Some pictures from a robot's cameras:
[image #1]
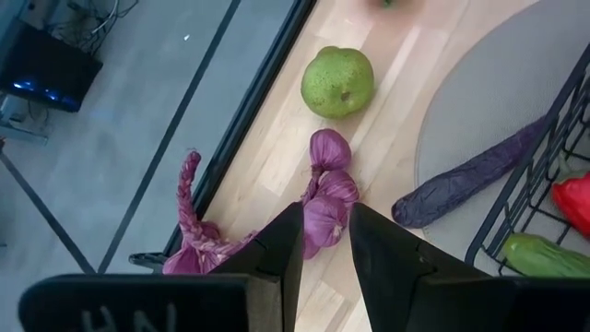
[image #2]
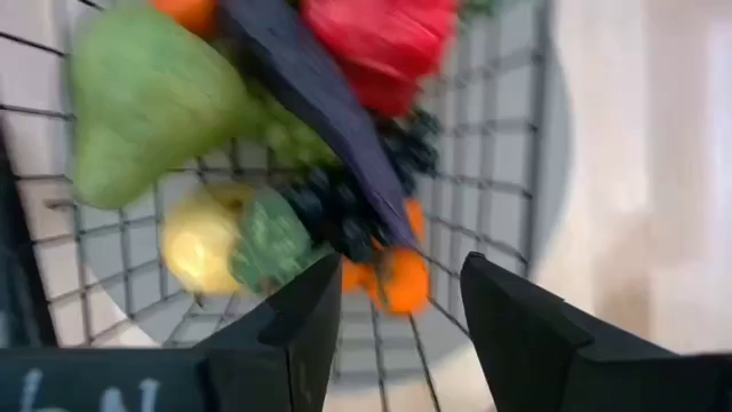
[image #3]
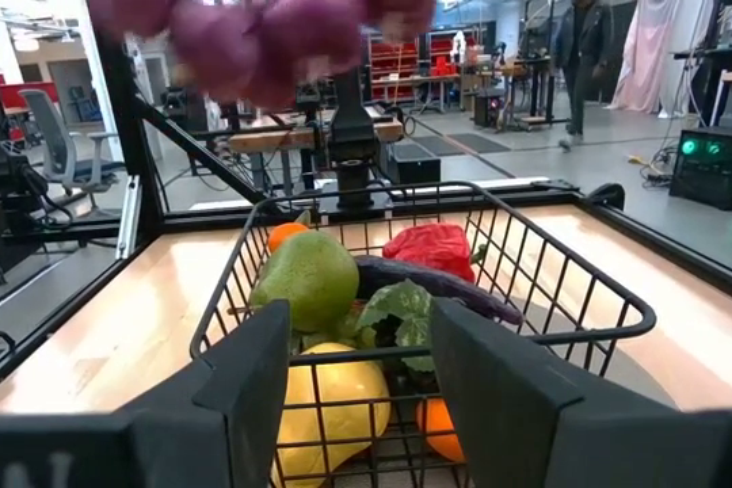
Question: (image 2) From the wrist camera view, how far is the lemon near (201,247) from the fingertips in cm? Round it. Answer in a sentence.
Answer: From the end effector fingertips to the lemon near (201,247) it is 13 cm.

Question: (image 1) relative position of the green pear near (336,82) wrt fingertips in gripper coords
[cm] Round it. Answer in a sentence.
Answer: The displacement from the fingertips to the green pear near (336,82) in the end-effector frame is 3 cm to the right, 3 cm up and 23 cm forward.

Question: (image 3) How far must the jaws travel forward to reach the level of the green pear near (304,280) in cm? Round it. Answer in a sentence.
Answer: Along the tool axis, the green pear near (304,280) sits beyond the tool tip by 18 cm.

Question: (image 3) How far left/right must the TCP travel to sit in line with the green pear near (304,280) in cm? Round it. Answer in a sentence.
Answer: The lateral move that lines the hand up with the green pear near (304,280) is 3 cm to the left.

